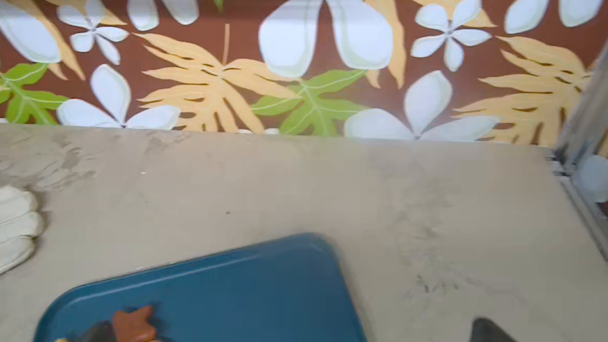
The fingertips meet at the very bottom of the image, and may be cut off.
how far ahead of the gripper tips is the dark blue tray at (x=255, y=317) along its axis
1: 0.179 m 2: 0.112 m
1: 0.179 m
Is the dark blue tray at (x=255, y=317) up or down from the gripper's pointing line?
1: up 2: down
2: down
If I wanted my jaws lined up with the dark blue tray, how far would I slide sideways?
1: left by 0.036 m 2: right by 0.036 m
1: left by 0.036 m
